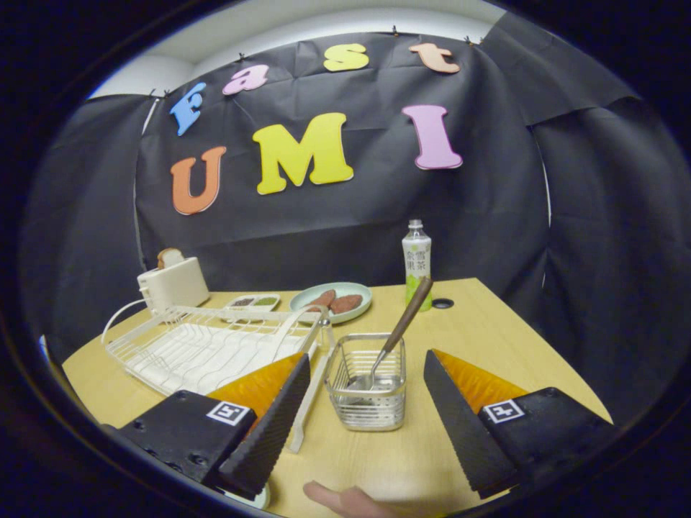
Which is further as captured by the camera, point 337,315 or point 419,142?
point 419,142

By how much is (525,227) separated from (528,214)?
5.9 centimetres

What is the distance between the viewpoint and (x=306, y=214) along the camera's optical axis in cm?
75.0

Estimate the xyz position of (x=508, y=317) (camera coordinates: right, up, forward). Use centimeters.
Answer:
(31.2, -13.0, 35.3)

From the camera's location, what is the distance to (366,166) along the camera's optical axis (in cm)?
69.0

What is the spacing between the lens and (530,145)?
555mm

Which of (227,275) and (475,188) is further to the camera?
(227,275)

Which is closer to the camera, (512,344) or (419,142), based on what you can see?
(512,344)

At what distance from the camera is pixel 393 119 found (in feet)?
2.10

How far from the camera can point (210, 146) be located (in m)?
0.74

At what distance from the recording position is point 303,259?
0.78 metres

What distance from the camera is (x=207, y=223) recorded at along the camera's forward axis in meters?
0.80

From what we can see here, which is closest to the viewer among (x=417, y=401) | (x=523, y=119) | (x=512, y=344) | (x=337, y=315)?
(x=417, y=401)

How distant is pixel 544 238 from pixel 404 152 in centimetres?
63.8

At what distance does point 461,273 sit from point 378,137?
23.38 inches

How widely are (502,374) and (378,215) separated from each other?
61.2 centimetres

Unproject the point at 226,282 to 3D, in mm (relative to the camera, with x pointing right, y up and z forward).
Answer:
(-485, -103, 846)

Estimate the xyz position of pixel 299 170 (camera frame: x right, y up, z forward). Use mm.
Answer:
(-163, 342, 724)

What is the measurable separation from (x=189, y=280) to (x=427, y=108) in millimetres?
1012

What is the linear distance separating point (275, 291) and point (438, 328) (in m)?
0.56

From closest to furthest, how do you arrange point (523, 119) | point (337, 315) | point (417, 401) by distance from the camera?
1. point (417, 401)
2. point (337, 315)
3. point (523, 119)

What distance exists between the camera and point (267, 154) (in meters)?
0.72

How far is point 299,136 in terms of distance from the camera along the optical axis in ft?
2.29
